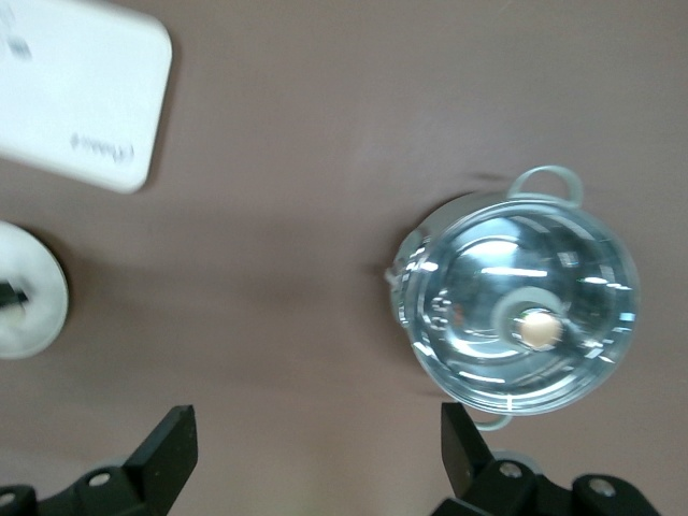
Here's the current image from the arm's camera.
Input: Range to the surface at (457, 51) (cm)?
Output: around 52.0 centimetres
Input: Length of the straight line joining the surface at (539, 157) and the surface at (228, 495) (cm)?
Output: around 67.9 centimetres
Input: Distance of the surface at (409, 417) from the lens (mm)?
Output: around 614 millimetres
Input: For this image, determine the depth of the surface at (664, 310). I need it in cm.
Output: around 56.7 centimetres
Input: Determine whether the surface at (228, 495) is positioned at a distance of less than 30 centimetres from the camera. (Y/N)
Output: N
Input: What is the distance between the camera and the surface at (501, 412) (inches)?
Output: around 18.4 inches
